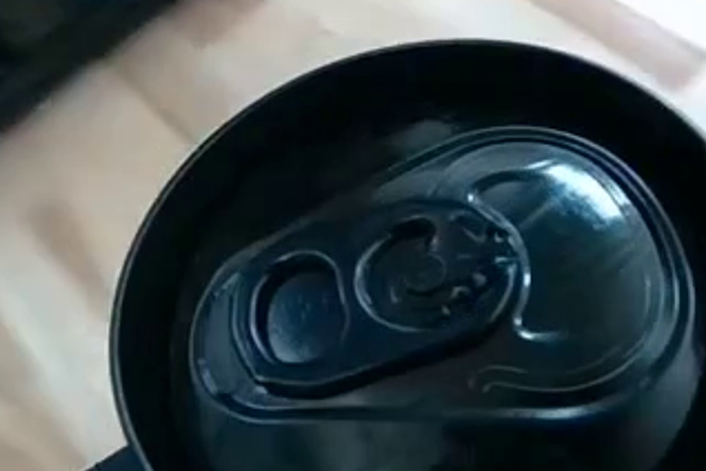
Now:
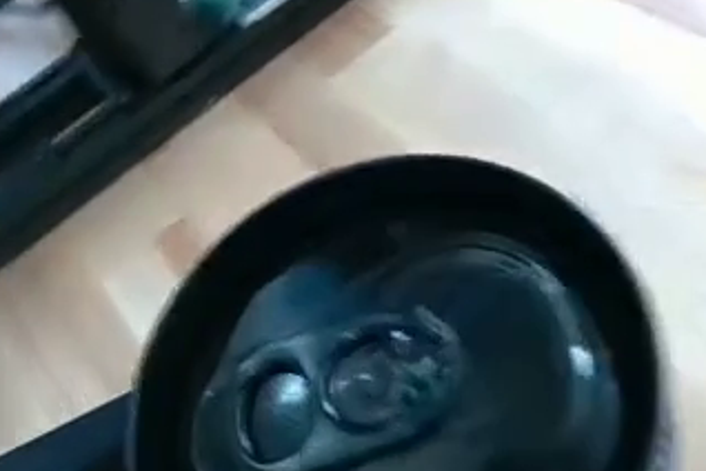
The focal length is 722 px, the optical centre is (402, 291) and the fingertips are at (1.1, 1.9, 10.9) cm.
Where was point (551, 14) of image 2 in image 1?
out of view
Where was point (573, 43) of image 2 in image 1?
[440, 16]
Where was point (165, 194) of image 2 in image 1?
[35, 168]
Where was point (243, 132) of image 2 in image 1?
[115, 102]
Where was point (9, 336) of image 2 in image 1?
out of view
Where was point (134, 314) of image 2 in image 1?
[8, 294]
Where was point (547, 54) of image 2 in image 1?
[414, 27]
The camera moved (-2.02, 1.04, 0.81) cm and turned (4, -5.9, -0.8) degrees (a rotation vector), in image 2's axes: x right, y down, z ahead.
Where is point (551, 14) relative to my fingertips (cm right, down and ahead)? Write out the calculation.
Same point in image 1: out of view, so can't triangulate
Depth by eye ≈ 30.2 cm
Right of the camera = (x - centre x) * depth / focal length = (551 - 402) * 30.2 / 722 = 6.2 cm
Down from the camera = (y - centre y) * depth / focal length = (14 - 291) * 30.2 / 722 = -11.6 cm
Offset = (right, down, depth) - fingertips = (6.2, -11.6, 30.2) - (1.1, 1.9, 10.9) = (5.1, -13.5, 19.3) cm
Between the fingers? no
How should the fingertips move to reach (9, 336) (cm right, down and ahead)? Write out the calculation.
Same point in image 1: out of view, so can't triangulate
Depth by eye ≈ 28.8 cm
Right of the camera = (x - centre x) * depth / focal length = (9 - 402) * 28.8 / 722 = -15.7 cm
Down from the camera = (y - centre y) * depth / focal length = (336 - 291) * 28.8 / 722 = 1.8 cm
Offset = (right, down, depth) - fingertips = (-15.7, 1.8, 28.8) - (1.1, 1.9, 10.9) = (-16.8, -0.1, 17.9) cm
Between the fingers? no
